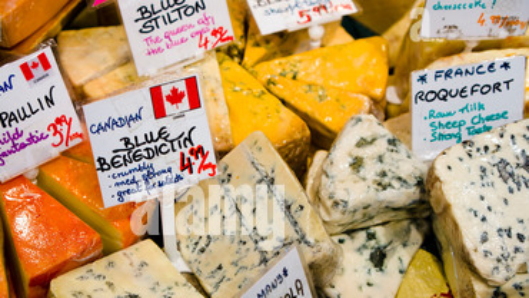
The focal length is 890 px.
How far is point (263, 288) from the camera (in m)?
0.495
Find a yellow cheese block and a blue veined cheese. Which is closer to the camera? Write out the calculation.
Yellow cheese block: pixel (336, 66), depth ~ 67.5 cm
Blue veined cheese: pixel (249, 222), depth ~ 57.3 cm
Compare the depths: 57.3 < 67.5
Closer to the camera: blue veined cheese
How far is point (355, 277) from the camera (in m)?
0.576
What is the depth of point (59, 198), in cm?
61.1
